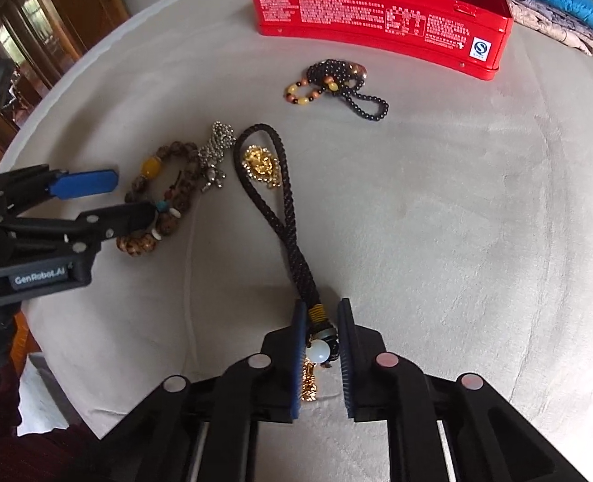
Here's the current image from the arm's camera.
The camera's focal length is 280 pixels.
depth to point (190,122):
19.3 centimetres.
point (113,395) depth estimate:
12.3 centimetres.
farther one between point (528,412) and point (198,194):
Point (198,194).
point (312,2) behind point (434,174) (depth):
4.0 centimetres.
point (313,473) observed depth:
9.5 centimetres.
